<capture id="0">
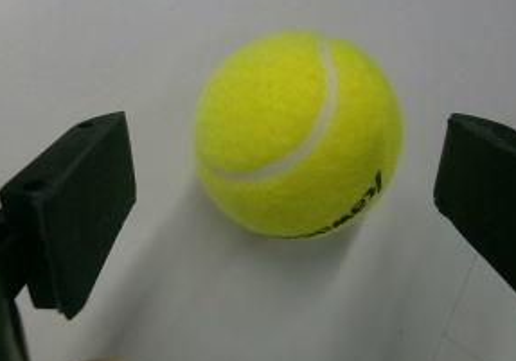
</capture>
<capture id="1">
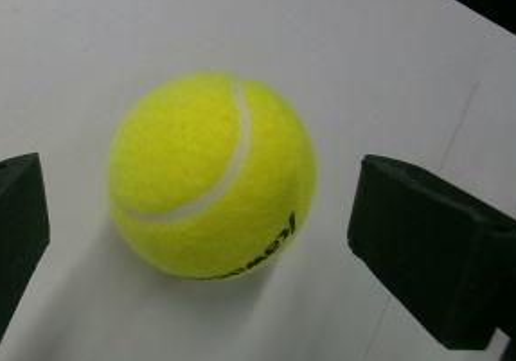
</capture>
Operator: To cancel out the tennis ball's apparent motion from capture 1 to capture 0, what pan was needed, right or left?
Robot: Right.
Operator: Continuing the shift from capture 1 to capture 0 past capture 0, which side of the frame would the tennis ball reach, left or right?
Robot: Right.
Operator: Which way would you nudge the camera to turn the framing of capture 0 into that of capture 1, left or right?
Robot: Right.
